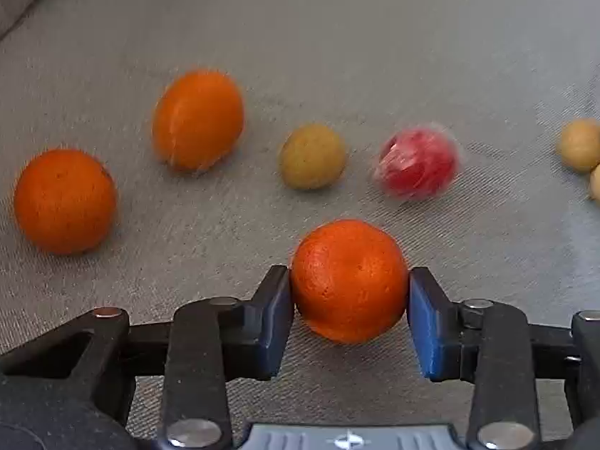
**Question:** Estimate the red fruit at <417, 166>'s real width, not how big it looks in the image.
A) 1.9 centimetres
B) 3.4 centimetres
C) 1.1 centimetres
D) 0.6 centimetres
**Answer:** B)

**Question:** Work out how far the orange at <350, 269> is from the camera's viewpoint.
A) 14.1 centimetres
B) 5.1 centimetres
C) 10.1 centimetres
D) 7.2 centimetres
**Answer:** A)

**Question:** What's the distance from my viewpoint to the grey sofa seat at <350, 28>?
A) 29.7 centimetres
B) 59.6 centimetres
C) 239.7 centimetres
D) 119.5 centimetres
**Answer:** A)

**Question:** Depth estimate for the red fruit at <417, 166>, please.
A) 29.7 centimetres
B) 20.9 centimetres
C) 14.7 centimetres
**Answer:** B)

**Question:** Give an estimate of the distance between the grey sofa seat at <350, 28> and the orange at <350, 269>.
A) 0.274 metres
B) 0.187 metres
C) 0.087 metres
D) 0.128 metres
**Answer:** B)

